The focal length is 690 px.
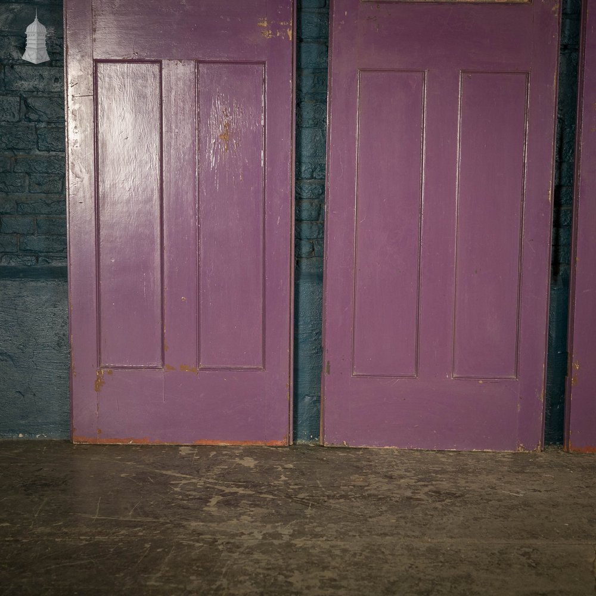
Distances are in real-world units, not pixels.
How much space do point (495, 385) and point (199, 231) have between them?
156 centimetres

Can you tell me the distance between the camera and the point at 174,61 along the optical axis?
3.16m

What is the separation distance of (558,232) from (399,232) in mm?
778

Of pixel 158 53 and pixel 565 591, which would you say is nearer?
pixel 565 591

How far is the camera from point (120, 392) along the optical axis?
3299mm

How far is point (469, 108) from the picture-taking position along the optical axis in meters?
3.15

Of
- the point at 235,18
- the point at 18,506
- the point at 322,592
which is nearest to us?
the point at 322,592

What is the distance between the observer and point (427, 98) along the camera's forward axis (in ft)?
10.3

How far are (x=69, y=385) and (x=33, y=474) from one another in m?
0.53

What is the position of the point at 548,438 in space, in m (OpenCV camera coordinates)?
(1.22, 0.69, 3.38)

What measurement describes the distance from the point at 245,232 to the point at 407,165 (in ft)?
2.65

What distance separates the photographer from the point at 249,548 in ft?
7.47

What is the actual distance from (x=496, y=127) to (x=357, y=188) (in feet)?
2.24

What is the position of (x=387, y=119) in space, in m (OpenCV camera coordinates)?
(0.41, -0.82, 3.17)

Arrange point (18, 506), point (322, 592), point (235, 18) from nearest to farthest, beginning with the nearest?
1. point (322, 592)
2. point (18, 506)
3. point (235, 18)

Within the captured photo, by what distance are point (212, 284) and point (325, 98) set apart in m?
1.03

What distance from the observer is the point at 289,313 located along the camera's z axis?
3285 mm

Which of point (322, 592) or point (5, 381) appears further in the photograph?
point (5, 381)

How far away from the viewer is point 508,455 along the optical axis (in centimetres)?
325

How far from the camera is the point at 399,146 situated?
3.18 m

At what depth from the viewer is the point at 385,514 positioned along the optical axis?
2561mm

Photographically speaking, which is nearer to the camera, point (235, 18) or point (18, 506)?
point (18, 506)

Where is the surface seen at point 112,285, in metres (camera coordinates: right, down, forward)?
(-0.87, -0.06, 3.27)
